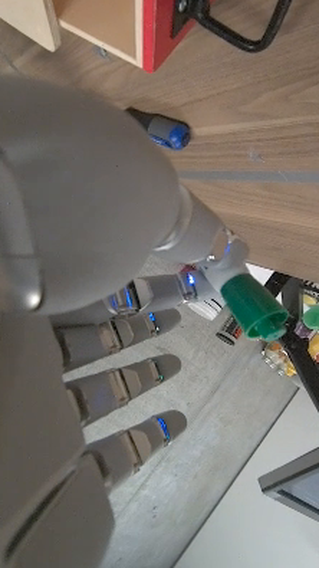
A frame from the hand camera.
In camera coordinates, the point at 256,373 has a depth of 1.874 metres.
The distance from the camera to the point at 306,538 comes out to 1.732 metres.
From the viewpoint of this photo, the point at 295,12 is 0.243 metres away.
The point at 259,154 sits 0.398 metres from the camera.
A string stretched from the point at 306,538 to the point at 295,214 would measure 1.977 metres.
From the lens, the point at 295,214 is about 0.461 metres away.
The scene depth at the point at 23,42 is 0.488 metres.
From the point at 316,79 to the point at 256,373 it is 1.779 metres.
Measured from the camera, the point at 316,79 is 0.278 metres away.
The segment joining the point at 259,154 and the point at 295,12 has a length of 0.163 metres.
